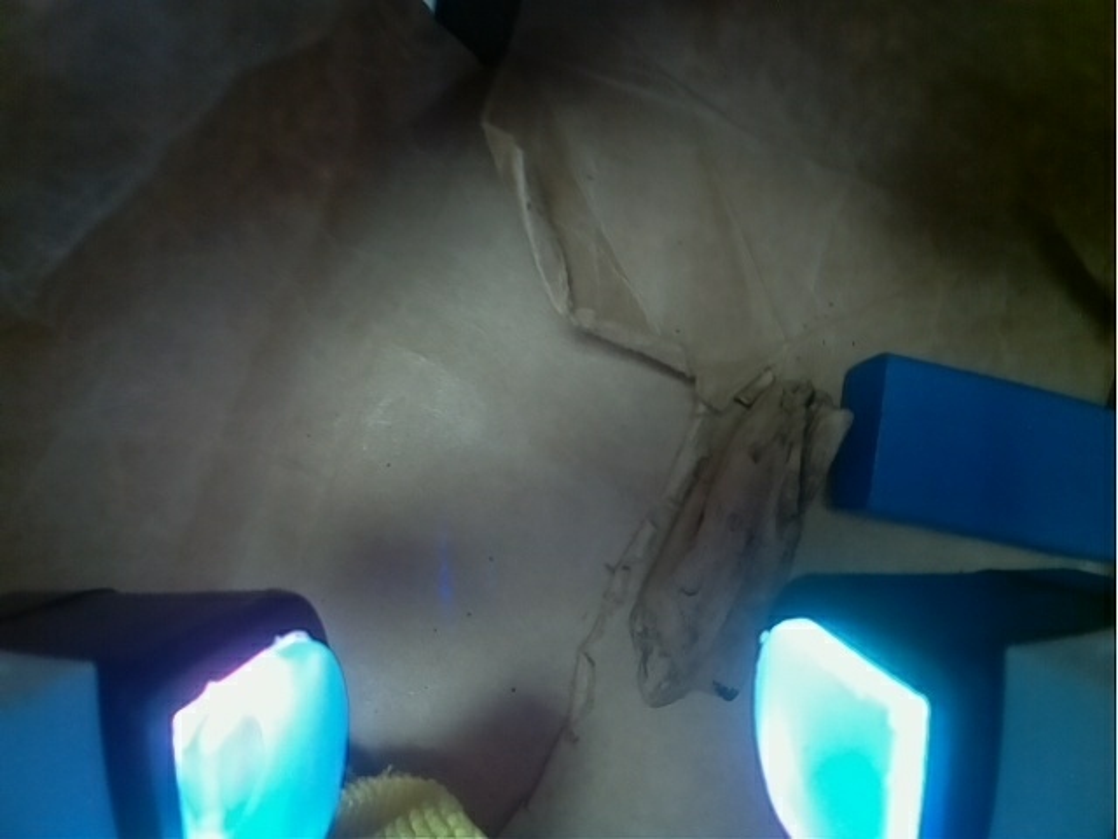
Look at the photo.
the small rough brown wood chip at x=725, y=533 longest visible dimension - 7 cm
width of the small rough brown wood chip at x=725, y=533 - 2 cm
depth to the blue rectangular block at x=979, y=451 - 10 cm
